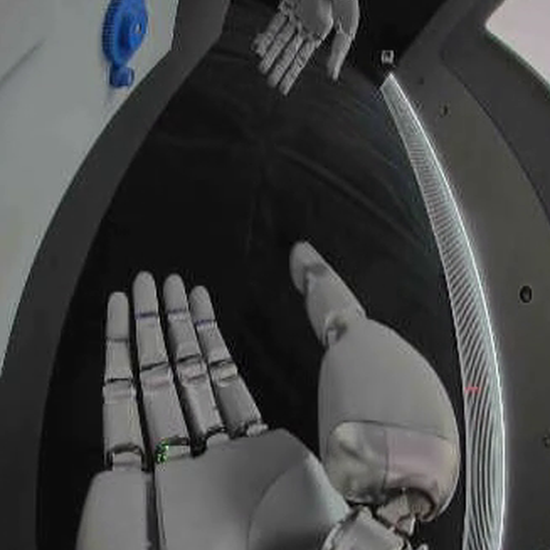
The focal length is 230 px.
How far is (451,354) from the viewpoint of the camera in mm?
999

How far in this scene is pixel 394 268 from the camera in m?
1.032

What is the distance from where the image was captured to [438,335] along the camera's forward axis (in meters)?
1.003

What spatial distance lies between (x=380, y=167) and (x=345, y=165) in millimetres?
406

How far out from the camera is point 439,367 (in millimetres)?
917

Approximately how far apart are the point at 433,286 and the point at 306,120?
3.465 ft

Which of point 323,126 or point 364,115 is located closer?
point 323,126

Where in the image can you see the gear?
[126,26]

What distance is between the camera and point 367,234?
102.8 centimetres

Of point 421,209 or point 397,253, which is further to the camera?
point 421,209

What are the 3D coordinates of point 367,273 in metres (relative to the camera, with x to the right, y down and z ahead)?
(0.396, -0.010, 0.924)

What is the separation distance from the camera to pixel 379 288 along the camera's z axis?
926 millimetres

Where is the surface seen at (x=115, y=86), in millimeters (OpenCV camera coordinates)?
(-168, -167, 177)

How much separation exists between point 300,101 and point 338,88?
0.727 meters

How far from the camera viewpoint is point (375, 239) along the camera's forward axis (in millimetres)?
1045

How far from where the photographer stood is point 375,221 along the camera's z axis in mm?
1104

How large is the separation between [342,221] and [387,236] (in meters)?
0.323
